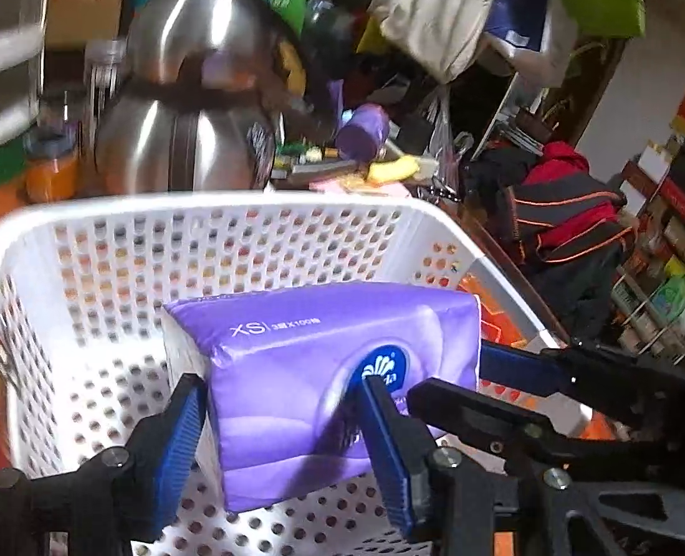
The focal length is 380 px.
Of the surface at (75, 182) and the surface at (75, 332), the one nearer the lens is the surface at (75, 332).
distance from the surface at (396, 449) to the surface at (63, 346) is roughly 223 millimeters
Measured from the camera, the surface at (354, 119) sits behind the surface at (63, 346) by 309 millimeters.
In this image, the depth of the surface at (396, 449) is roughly 86 millimeters.
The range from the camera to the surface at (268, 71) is 248 millimeters.
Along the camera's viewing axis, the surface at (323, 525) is 203 millimeters out.
